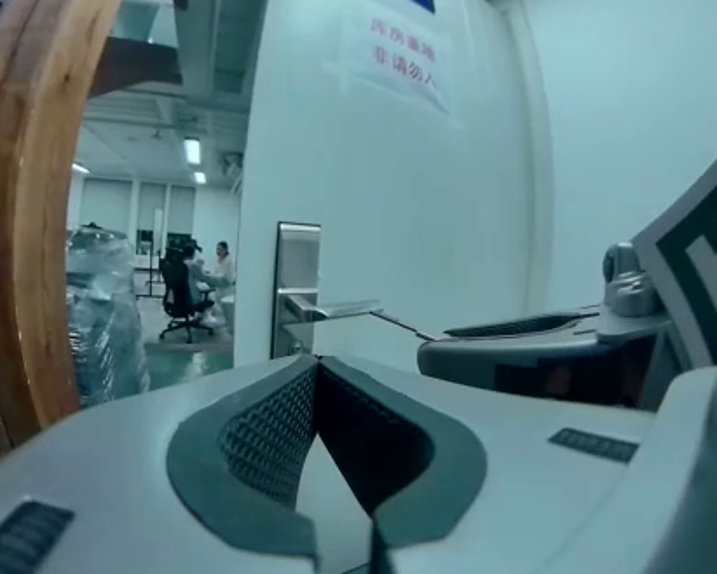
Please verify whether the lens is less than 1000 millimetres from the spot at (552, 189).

yes

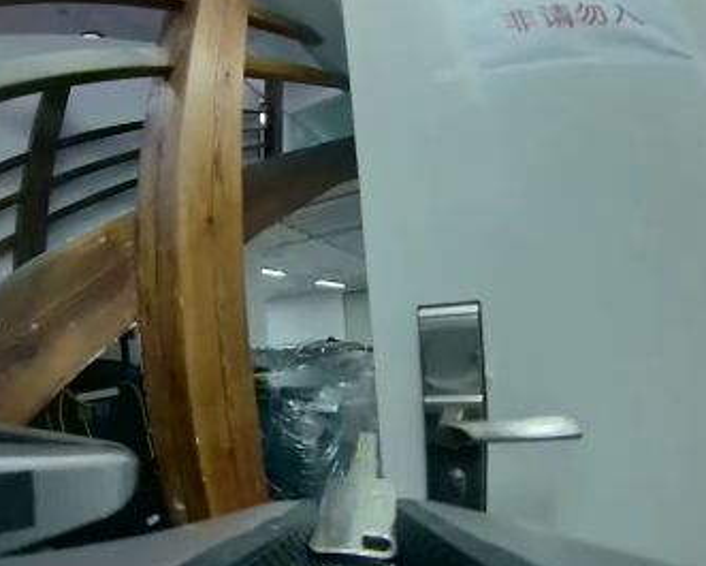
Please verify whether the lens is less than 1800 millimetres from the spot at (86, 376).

yes

